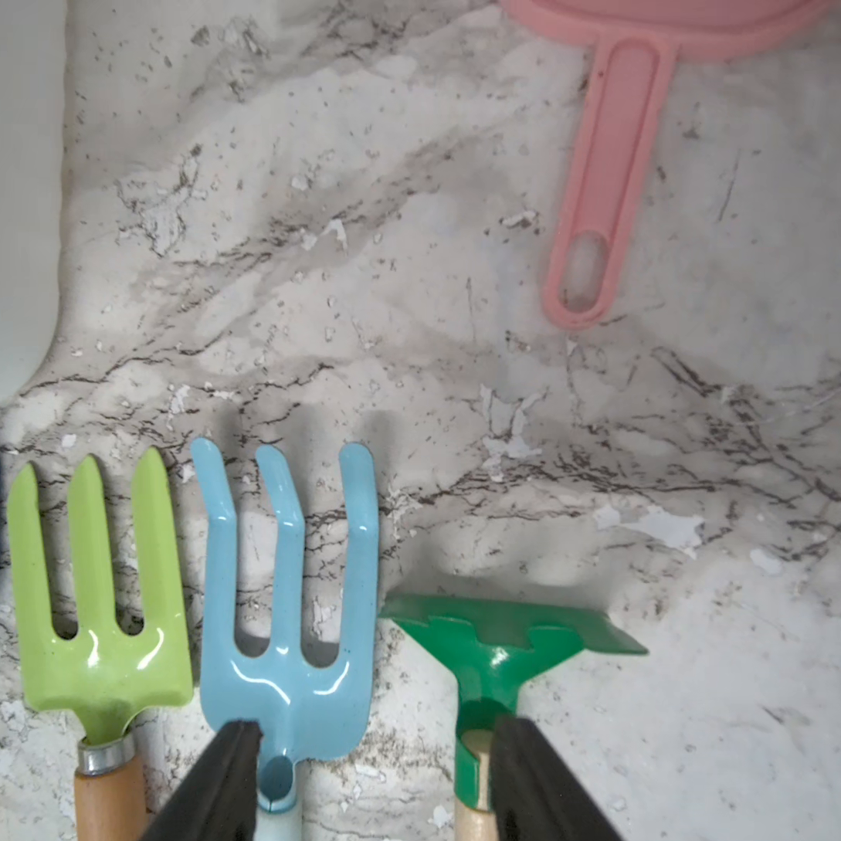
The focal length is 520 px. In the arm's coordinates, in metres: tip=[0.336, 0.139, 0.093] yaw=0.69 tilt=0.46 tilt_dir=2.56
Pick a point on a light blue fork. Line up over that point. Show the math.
Light blue fork: pixel (288, 611)
Spot straight below the gripper: (398, 621)
Error right in the picture ≈ -0.040 m
Error up in the picture ≈ -0.001 m
Picture right, in the arm's axes = (cos(yaw), sin(yaw)) = (cos(0.69), sin(0.69)) = (0.771, 0.637)
Picture up, in the arm's axes = (-sin(yaw), cos(yaw)) = (-0.637, 0.771)
Move = error right * picture right + error up * picture up = -0.040 * (0.771, 0.637) + (-0.001) * (-0.637, 0.771) = (-0.030, -0.026) m
Target = tip + move = (0.336, 0.139) + (-0.030, -0.026) = (0.306, 0.113) m
Length of the move = sqrt((-0.030)^2 + (-0.026)^2) = 0.040 m
Lined up already (within 0.02 m)? 0.040 >= 0.02, so no
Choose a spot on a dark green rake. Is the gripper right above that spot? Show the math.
Dark green rake: pixel (500, 642)
Spot straight below the gripper: (398, 621)
Error right in the picture ≈ 0.032 m
Error up in the picture ≈ -0.002 m
Picture right, in the arm's axes = (cos(yaw), sin(yaw)) = (cos(0.69), sin(0.69)) = (0.771, 0.637)
Picture up, in the arm's axes = (-sin(yaw), cos(yaw)) = (-0.637, 0.771)
Move = error right * picture right + error up * picture up = 0.032 * (0.771, 0.637) + (-0.002) * (-0.637, 0.771) = (0.026, 0.019) m
Target = tip + move = (0.336, 0.139) + (0.026, 0.019) = (0.362, 0.158) m
Length of the move = sqrt(0.026^2 + 0.019^2) = 0.032 m
Lined up (within 0.02 m)? 0.032 >= 0.02, so no
